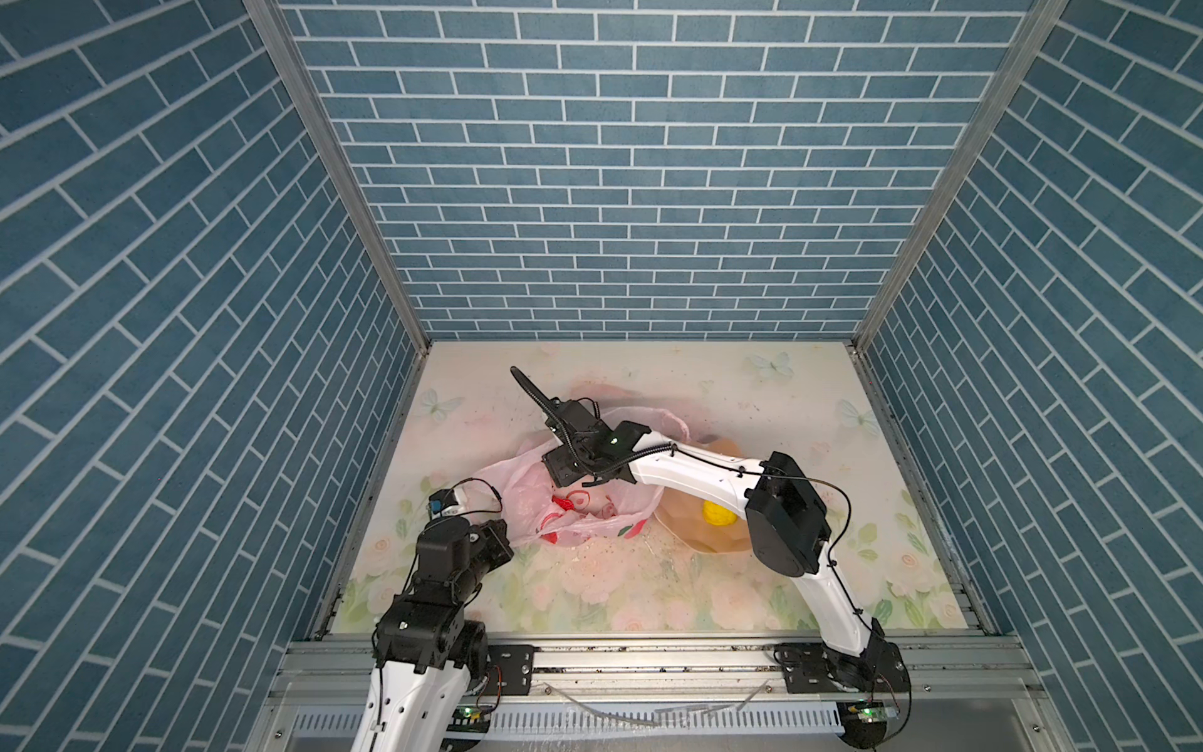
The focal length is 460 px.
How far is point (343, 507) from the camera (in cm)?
93.0
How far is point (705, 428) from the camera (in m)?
1.060
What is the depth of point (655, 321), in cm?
122.0
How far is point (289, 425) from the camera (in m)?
0.770
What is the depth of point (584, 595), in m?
0.832
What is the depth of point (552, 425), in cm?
69.3
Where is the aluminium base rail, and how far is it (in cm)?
(322, 670), 76.3 cm
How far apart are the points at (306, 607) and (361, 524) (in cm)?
18.2
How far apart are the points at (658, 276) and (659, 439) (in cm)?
57.6
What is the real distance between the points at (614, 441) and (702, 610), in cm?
38.7
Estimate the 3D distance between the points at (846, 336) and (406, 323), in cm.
118.3
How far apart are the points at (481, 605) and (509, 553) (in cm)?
19.5
